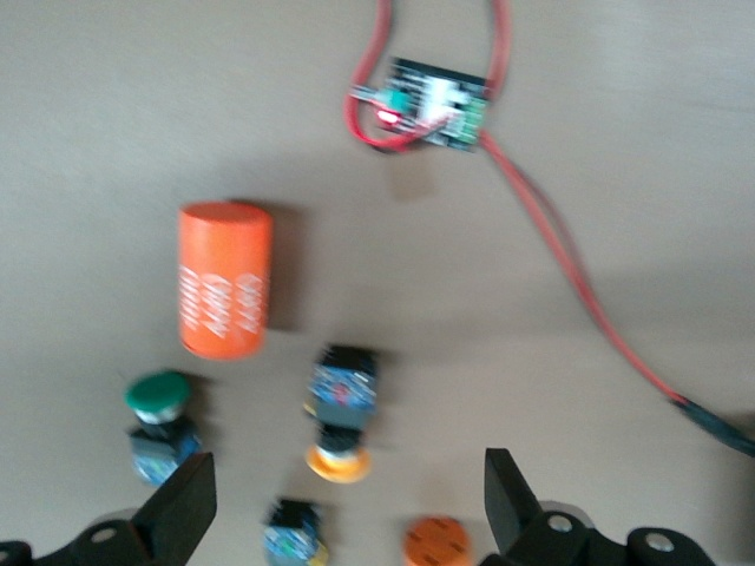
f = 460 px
Someone wants to drag the green-capped button near x=161, y=419 to the small circuit board near x=431, y=104. Do they drag it right or left in the picture?
=> right
Is the orange cylinder too wide for the fingers, given they open to 10 centimetres? Reply YES or NO.
=> NO
the move from the green-capped button near x=161, y=419 to the orange cylinder near x=224, y=295 in camera left/right, up/down, forward/back?
=> right: 6.1 centimetres, up: 8.3 centimetres, back: 5.5 centimetres
Please state whether the green-capped button near x=161, y=419 is down or up from the small circuit board near x=431, y=104 in the image frame.
=> down
To reach the orange cylinder in this image, which way should the yellow-capped button near x=340, y=419 go vertically?
=> up
